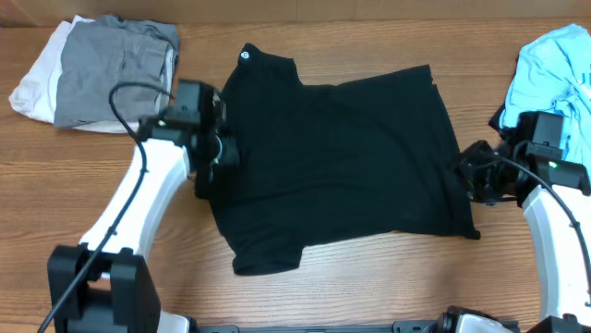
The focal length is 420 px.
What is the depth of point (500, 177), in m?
0.643
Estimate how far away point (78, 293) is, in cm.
46.0
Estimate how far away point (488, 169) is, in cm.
67.3
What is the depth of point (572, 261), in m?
0.451
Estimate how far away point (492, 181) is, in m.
0.661
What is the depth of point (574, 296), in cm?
42.4
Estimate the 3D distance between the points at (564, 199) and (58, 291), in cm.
57.2
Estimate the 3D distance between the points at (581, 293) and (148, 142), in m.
0.522
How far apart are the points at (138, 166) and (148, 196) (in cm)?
5.2
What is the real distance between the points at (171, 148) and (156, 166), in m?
0.034
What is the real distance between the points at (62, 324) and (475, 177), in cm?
61.9
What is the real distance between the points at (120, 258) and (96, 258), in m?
0.031
